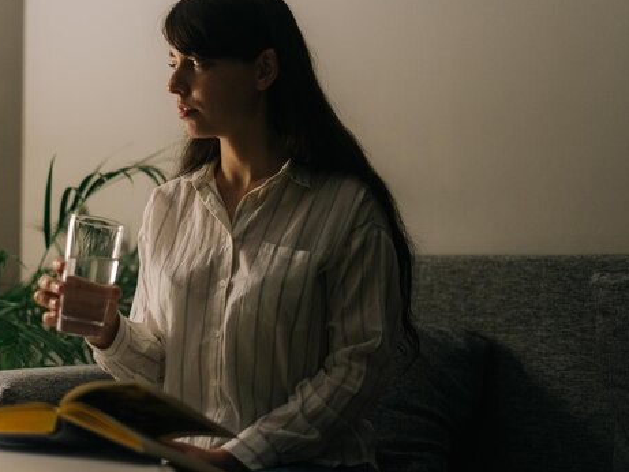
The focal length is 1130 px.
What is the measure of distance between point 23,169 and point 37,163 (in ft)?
0.17

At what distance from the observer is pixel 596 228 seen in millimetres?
2207

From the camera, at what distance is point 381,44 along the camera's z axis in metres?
2.49

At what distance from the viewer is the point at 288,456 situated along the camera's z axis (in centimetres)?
152

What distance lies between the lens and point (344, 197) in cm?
167

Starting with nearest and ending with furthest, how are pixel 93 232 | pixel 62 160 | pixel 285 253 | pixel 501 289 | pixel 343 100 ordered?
1. pixel 93 232
2. pixel 285 253
3. pixel 501 289
4. pixel 343 100
5. pixel 62 160

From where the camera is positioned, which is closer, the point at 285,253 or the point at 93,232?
the point at 93,232

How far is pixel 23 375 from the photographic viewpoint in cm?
187

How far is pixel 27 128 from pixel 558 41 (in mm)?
1604

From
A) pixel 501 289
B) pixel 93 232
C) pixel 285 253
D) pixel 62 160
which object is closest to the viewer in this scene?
pixel 93 232

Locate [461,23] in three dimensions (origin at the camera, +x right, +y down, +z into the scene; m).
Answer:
(0.31, -0.44, 2.38)

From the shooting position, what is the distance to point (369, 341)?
5.11 ft

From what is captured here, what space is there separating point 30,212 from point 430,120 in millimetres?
1340

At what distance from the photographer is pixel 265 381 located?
160 cm

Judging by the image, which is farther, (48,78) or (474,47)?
(48,78)

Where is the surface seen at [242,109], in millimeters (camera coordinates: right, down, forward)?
(-108, -189, 1695)

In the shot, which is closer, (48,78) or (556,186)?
(556,186)

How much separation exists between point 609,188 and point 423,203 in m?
0.40

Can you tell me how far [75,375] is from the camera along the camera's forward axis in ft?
6.31

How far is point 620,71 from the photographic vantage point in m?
2.19

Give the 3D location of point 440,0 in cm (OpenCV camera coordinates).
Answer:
(27, -50, 241)

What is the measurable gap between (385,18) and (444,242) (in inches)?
20.2

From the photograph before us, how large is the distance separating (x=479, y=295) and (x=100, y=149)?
51.5 inches
